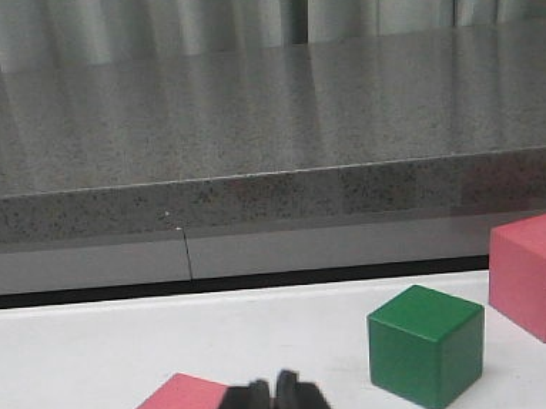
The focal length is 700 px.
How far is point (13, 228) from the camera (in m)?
0.540
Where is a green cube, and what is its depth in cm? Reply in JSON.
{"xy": [426, 335], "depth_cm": 38.6}
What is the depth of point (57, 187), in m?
0.536
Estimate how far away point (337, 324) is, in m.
0.501
